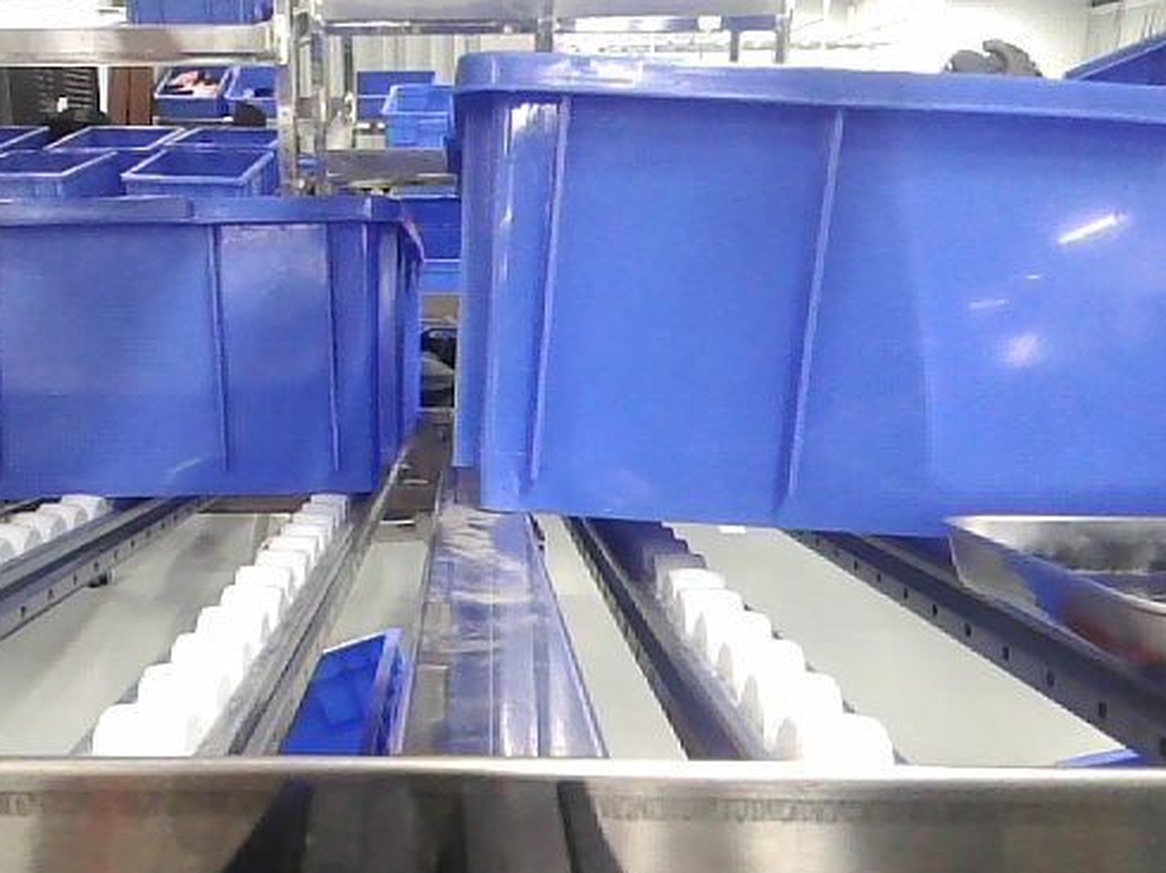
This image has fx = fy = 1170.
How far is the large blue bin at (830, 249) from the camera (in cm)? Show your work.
Real size ~ 17.3 cm
Endpoints: (816, 528), (840, 70)
Apparent size = sqrt((840 - 816)**2 + (528 - 70)**2) = 459 px
Distance from the camera = focal length * real size / apparent size = 1170 * 17.3 / 459 = 44.1 cm
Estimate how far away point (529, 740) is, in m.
0.296
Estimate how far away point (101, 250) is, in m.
0.664
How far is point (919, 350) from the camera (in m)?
0.455
